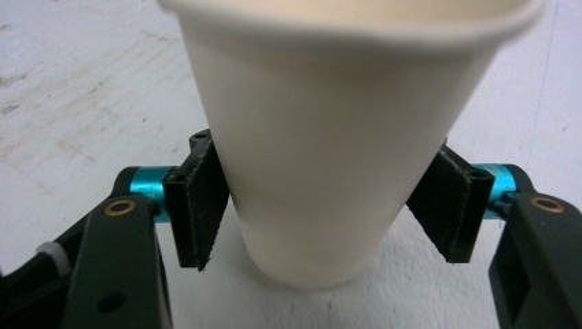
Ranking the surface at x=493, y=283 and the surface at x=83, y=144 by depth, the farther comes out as the surface at x=83, y=144.
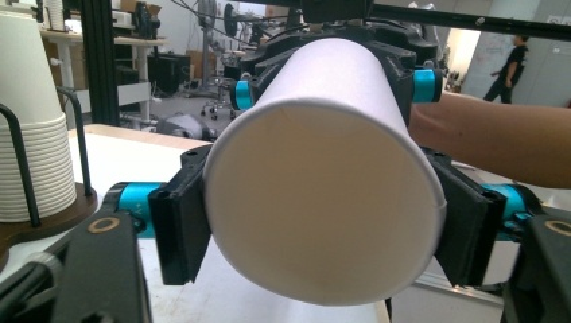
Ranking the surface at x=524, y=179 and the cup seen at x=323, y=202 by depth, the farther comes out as the surface at x=524, y=179.
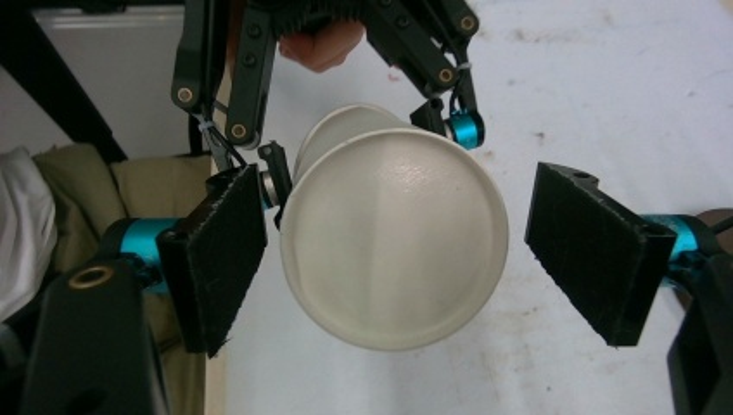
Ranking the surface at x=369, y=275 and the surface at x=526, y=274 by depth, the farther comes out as the surface at x=526, y=274.
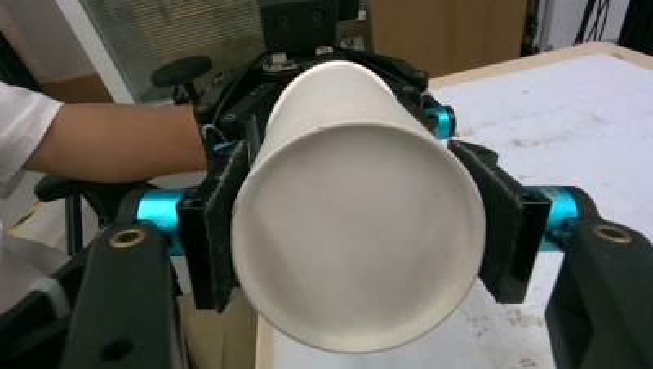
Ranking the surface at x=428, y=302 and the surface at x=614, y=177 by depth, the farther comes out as the surface at x=614, y=177.
